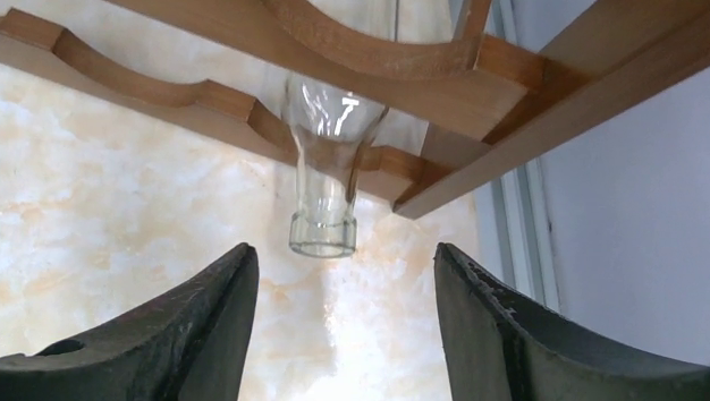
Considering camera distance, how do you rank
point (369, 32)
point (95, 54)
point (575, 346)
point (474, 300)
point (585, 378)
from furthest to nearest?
point (369, 32) → point (95, 54) → point (474, 300) → point (575, 346) → point (585, 378)

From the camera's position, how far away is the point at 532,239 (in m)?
0.337

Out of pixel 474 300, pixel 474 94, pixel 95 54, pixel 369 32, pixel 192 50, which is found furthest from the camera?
pixel 369 32

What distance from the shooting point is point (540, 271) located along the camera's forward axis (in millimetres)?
335

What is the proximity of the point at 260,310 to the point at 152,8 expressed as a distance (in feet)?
0.533

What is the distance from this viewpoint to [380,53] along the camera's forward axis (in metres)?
0.161

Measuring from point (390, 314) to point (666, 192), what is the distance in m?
0.169

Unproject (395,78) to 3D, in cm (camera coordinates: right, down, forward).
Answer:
(1.3, -4.0, 15.9)

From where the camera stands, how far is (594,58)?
125mm

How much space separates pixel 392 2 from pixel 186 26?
19.5cm

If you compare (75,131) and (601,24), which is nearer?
(601,24)

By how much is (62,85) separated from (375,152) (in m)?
0.175

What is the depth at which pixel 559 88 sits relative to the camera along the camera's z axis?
5.46 inches

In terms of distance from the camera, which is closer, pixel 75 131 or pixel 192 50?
pixel 75 131

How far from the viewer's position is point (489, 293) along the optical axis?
0.338 feet

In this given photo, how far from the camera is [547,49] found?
15.2 centimetres

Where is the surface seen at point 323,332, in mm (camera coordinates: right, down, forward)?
(-17, 72, 269)

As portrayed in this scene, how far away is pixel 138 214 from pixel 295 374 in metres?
0.118

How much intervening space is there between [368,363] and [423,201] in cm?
9.4

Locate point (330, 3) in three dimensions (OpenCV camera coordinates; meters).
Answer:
(-0.016, -0.127, 0.312)

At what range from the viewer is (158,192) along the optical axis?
26.5cm

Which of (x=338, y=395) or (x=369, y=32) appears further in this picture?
(x=369, y=32)

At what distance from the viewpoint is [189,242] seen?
0.865ft
